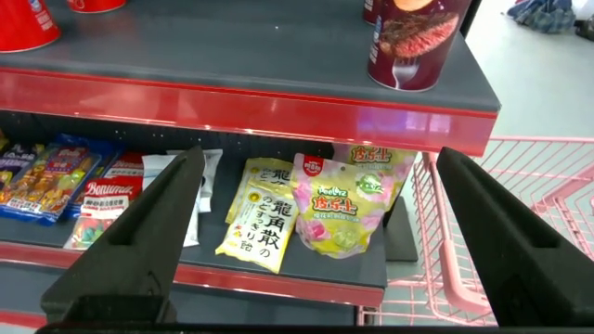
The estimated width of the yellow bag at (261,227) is 12 centimetres.
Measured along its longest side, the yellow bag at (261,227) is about 18 centimetres.
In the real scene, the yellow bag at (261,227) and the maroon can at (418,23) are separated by 48 centimetres, point to point.
